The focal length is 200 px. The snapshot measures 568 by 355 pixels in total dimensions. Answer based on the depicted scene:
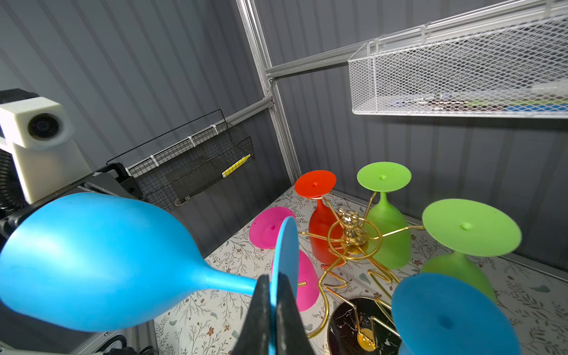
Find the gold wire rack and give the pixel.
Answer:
(350, 234)

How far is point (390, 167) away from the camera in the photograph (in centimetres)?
32.8

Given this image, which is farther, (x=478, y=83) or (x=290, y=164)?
(x=290, y=164)

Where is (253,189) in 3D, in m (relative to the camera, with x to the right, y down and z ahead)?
(-0.091, 0.067, 0.879)

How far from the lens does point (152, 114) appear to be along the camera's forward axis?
599mm

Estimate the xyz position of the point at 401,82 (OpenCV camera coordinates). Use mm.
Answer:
(232, -154, 359)

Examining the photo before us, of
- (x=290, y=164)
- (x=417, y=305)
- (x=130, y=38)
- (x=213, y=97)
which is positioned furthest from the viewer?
(x=290, y=164)

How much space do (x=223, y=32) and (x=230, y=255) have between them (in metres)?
0.72

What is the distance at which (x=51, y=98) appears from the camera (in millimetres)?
470

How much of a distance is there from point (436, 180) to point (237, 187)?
655 mm

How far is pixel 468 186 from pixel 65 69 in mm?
991

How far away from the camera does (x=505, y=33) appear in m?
0.26

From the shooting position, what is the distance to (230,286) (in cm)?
10.5

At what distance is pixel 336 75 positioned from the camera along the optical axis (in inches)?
22.84

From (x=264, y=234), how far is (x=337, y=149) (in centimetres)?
51.9

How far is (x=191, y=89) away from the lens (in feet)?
2.13

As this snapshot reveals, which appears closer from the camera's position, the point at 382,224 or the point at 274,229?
the point at 274,229

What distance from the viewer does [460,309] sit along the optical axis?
0.16 metres
